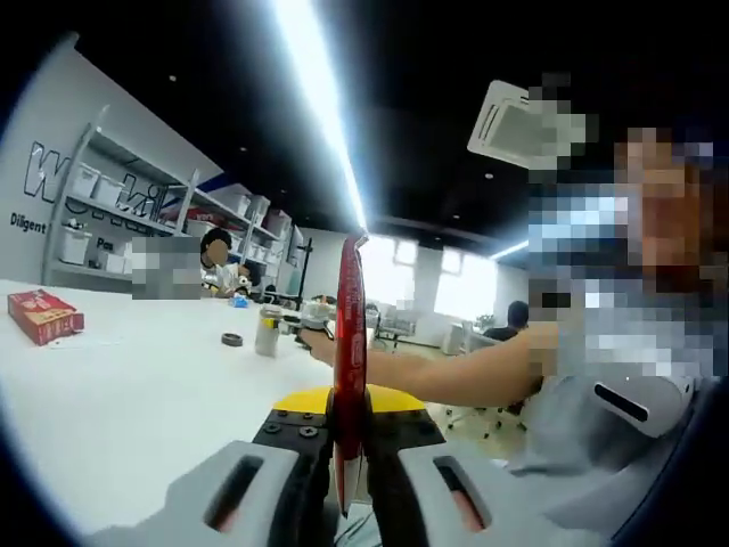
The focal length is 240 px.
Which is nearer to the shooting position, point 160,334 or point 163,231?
point 160,334

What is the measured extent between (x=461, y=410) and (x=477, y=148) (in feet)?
8.963

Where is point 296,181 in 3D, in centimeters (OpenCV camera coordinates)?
(-98.9, -153.4, 363.7)

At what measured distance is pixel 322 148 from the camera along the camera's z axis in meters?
2.678

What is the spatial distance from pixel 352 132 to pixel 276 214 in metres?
2.885

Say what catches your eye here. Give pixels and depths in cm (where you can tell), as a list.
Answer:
- red coffee pouch [350,342]: 9.8 cm
- red box [43,316]
- small pale cup [268,333]: 70.9 cm
- white table [125,399]

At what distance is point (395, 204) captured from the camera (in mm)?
3958

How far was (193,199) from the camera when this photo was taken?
2535 mm

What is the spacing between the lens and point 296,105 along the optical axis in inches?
74.86

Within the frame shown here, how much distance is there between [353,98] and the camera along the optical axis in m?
1.763

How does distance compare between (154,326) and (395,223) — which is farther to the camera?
(395,223)

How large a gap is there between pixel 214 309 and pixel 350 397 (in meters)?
1.390

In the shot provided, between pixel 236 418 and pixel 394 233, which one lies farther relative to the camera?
pixel 394 233

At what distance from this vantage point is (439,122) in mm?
1848

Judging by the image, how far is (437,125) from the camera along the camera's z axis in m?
1.902

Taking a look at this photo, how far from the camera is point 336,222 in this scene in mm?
5449

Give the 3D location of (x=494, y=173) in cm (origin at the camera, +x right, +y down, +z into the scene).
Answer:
(167.5, -124.2, 239.2)

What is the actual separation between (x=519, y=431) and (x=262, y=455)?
2.770 meters
